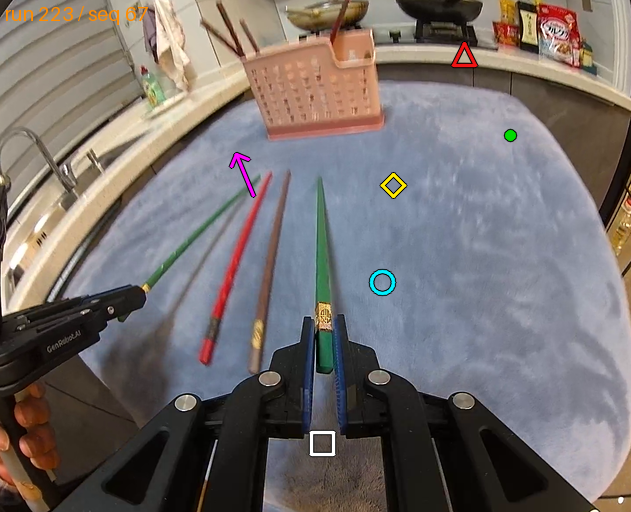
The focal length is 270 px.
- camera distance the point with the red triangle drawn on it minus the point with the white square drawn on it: 0.36 m
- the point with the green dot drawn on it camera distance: 0.29 m
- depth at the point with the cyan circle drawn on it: 0.20 m
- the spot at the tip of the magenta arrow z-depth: 0.40 m
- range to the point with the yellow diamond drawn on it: 0.26 m
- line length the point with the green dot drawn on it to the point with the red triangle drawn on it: 0.44 m
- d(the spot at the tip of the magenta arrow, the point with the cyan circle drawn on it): 0.33 m
